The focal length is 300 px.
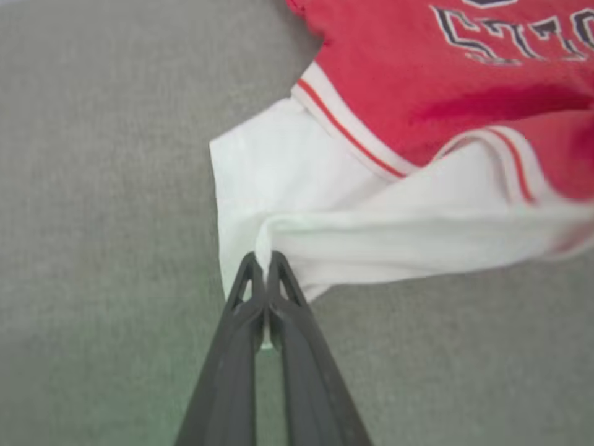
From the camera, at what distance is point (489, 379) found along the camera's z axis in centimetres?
13.7

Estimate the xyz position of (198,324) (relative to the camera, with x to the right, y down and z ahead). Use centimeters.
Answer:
(-4.4, 4.5, 13.2)

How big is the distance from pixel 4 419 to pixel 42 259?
0.233 ft

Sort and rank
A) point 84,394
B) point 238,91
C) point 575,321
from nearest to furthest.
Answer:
point 84,394 < point 575,321 < point 238,91

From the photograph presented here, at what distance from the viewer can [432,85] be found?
178 millimetres

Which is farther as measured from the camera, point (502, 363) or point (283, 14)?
point (283, 14)

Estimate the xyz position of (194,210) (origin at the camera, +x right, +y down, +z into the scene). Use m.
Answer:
(-0.053, -0.006, 0.152)

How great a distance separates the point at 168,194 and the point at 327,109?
10.0cm

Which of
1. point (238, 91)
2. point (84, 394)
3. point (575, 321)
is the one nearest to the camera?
point (84, 394)

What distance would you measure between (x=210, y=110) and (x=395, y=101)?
108mm

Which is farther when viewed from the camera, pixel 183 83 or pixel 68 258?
pixel 183 83

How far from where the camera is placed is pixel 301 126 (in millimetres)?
173

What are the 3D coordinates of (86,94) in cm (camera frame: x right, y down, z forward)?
(-13.9, -8.5, 18.3)

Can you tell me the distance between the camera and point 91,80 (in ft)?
0.619

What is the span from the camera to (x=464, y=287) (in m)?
0.149

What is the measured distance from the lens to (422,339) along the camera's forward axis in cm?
14.0

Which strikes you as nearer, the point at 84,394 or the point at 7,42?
the point at 84,394

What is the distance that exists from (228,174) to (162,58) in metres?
0.114

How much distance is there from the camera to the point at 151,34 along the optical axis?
213 millimetres

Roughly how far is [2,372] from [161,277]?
3.19 inches

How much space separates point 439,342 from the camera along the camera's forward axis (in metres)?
0.140

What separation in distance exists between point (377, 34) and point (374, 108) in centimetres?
6.3

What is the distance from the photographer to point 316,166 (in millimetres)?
160
